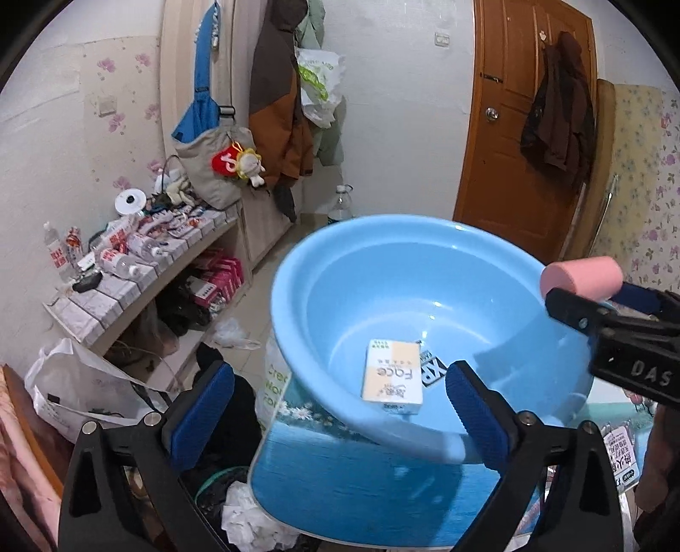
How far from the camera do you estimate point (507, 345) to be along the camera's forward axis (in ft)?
0.748

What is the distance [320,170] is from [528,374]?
5.297ft

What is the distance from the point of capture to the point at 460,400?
0.091 m

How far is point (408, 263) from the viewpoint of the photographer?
0.932 feet

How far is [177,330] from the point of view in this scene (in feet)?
2.788

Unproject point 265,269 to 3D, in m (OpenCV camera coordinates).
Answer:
(-0.383, -0.095, 1.322)

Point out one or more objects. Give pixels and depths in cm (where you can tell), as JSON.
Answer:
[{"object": "light blue basin", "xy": [425, 437], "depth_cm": 8.9}, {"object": "printed card", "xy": [623, 454]}, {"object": "picture-printed table", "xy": [361, 484], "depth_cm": 14.5}, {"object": "cluttered shelf", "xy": [128, 263], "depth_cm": 52.6}]

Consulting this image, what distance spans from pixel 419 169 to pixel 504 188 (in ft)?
1.838

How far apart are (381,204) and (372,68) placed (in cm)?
87.6

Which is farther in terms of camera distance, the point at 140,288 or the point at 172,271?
the point at 172,271

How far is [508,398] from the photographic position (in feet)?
0.596

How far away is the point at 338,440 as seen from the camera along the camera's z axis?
174 millimetres

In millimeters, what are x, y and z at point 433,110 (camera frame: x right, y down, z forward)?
(530, -1000, 1154)

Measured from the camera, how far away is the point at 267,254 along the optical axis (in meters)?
1.445

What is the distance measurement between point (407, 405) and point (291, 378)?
0.102m

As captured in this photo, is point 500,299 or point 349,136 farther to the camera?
point 349,136

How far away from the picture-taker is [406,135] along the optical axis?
50.74 inches
